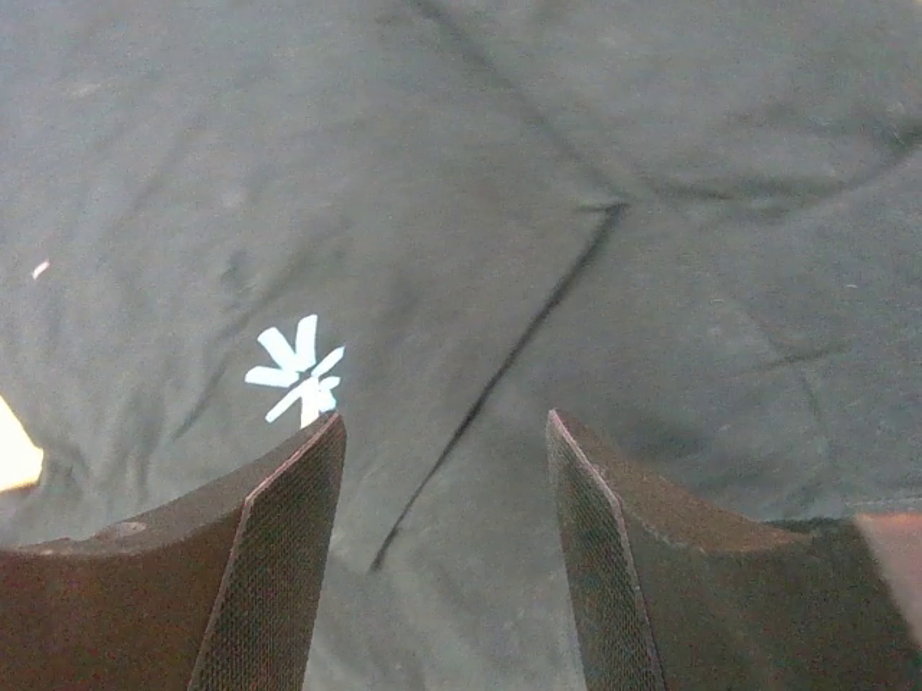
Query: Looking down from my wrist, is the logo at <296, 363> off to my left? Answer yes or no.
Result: yes
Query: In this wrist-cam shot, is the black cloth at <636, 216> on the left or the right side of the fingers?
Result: I'm going with right.
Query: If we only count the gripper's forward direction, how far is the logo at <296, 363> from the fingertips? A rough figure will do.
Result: Around 7 cm to go.
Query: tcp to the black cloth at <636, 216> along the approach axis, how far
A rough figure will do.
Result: 7 cm or so.
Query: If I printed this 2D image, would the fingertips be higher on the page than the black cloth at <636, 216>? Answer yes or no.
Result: No.
